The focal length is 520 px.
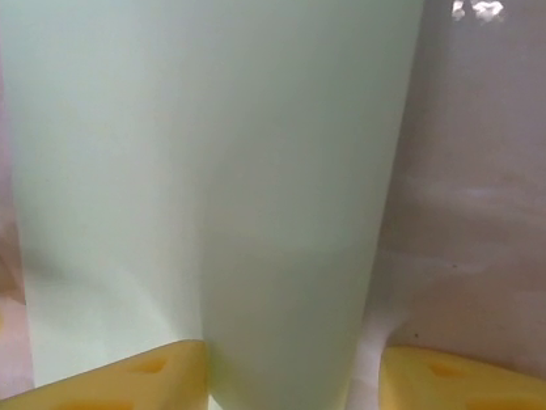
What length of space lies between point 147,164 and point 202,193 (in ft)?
0.042

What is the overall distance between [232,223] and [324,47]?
36mm

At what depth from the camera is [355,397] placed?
0.097 m

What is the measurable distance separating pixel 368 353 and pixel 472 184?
0.122 ft

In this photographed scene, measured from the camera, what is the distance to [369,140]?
75 millimetres

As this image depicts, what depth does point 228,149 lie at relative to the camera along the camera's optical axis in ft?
0.287

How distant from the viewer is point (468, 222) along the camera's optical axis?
0.241 feet

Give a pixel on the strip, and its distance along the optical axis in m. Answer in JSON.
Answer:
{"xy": [206, 84], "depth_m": 0.084}

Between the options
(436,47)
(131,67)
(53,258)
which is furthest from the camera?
(53,258)

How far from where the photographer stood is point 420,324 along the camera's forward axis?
0.276ft

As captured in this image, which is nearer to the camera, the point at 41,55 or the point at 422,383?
the point at 422,383

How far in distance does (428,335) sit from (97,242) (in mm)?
71

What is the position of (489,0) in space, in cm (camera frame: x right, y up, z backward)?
(2.7, 2.5, -6.1)

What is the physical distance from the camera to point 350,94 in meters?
0.074

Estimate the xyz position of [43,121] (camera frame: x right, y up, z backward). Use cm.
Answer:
(-4.7, 1.7, -10.7)

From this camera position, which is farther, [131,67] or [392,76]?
[131,67]

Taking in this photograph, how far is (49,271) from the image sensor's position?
0.418 feet

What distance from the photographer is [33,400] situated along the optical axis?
0.072m
